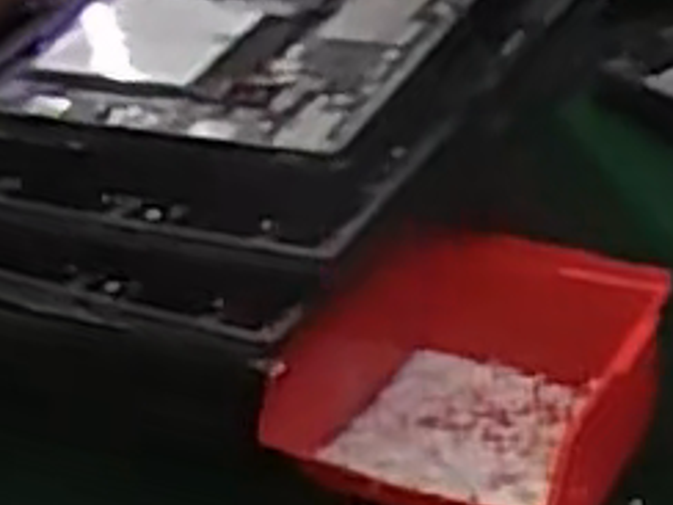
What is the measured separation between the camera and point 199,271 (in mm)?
582

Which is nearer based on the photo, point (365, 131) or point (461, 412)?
point (365, 131)

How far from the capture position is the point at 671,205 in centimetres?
86.9

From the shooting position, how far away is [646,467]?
0.629m

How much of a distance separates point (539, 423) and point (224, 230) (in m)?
0.166

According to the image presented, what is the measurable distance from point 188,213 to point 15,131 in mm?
76

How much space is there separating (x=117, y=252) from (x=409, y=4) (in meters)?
0.163

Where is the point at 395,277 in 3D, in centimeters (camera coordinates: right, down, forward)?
(2.5, 1.0, 69.0)

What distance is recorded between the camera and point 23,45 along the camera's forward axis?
0.667m

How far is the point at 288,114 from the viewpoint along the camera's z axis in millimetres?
591

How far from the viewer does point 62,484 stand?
68.7 centimetres

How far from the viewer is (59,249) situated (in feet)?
2.018

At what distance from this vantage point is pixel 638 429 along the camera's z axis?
637mm

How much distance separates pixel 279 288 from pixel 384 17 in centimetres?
14.7

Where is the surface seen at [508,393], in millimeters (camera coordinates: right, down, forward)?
(72, 59, 687)

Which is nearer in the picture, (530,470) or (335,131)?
(335,131)

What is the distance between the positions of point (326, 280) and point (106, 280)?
0.094m

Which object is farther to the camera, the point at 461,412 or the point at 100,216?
the point at 461,412

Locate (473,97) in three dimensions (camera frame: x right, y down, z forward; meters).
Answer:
(0.054, -0.062, 0.656)

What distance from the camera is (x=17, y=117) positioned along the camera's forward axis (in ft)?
2.010

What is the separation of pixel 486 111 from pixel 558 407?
12.4 centimetres
